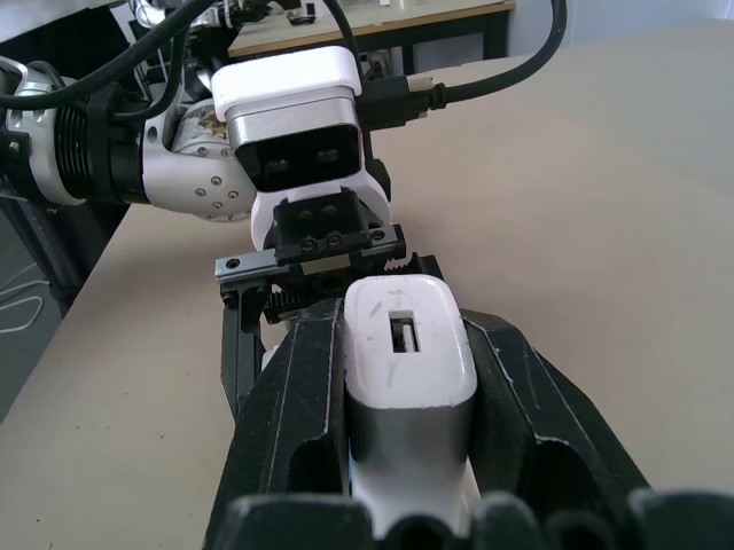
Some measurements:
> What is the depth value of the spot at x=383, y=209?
21.3 centimeters
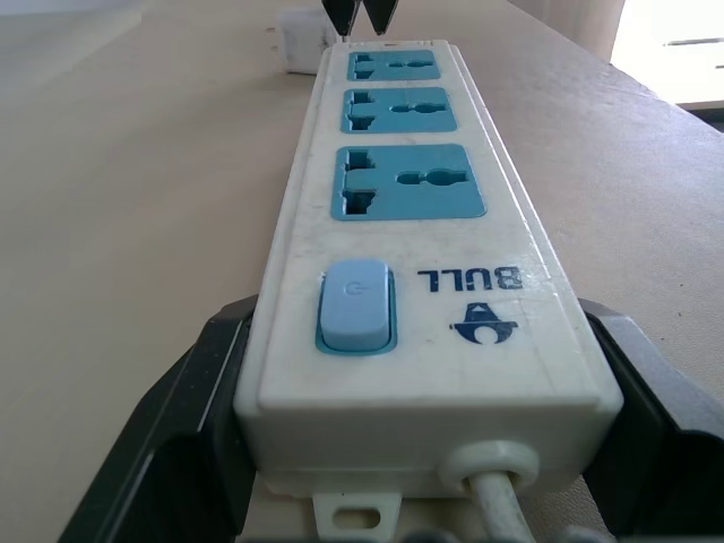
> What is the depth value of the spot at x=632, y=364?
6.6 centimeters
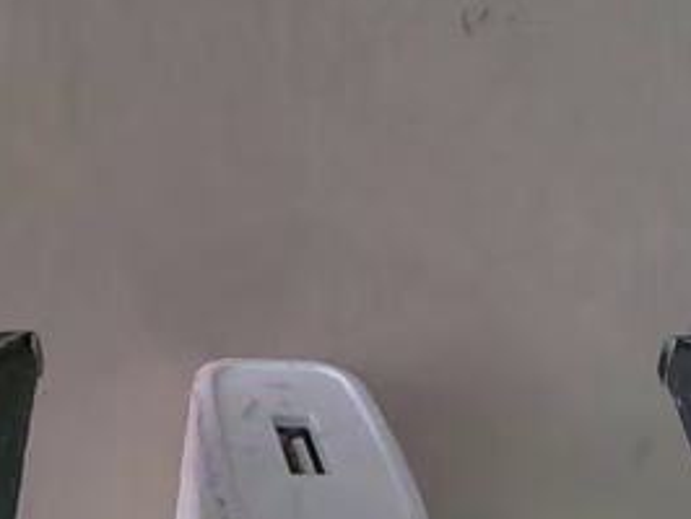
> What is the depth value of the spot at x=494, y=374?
14.6 centimeters
